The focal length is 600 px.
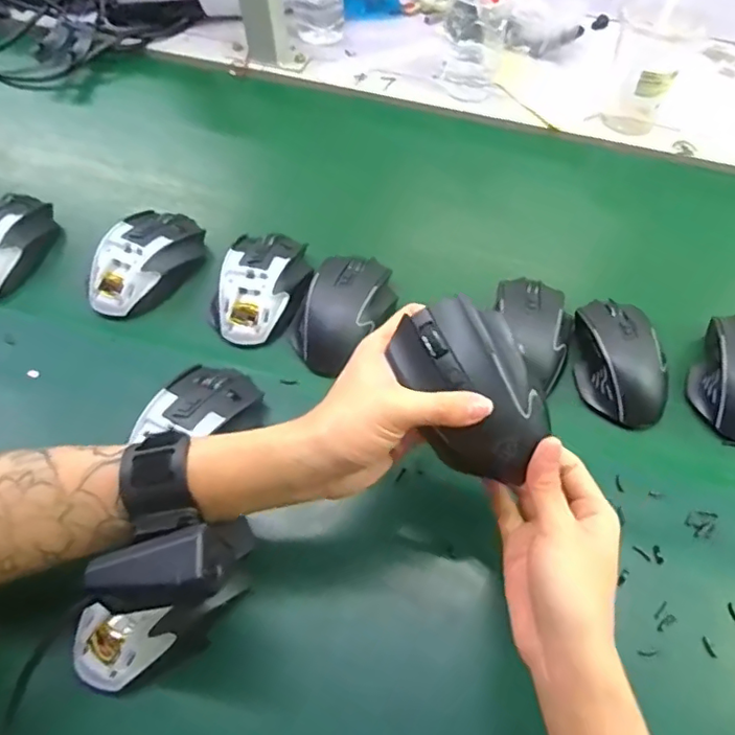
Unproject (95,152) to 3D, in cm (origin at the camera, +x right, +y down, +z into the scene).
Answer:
(-30.9, -24.9, 72.5)

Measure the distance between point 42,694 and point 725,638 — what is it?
16.29 inches

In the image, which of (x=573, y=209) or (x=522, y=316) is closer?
(x=522, y=316)

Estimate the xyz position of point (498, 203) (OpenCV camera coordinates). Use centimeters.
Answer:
(19.0, -23.6, 83.9)

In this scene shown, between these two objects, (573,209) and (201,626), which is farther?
(573,209)

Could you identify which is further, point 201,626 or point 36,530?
point 201,626

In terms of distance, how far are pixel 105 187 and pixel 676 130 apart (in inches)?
24.98

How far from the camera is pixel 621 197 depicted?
29.90 inches

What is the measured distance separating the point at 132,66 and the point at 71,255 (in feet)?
0.967

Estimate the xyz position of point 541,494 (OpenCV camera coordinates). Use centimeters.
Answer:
(9.9, 7.1, 33.1)

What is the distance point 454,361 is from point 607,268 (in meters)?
0.567

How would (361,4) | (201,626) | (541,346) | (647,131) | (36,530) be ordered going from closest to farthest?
(36,530) → (201,626) → (541,346) → (647,131) → (361,4)

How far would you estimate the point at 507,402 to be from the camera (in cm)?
32.9

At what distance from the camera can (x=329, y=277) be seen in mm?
508

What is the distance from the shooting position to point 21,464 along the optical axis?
353 mm

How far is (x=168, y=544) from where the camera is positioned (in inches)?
12.73

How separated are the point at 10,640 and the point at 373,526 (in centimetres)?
23.2

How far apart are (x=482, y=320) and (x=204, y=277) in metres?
0.320

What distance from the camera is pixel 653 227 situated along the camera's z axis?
74.7 centimetres

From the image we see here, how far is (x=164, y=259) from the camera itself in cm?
53.9

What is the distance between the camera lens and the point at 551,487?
331mm

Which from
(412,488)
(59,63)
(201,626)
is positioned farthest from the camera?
(59,63)

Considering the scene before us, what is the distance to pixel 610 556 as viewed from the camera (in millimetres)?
319
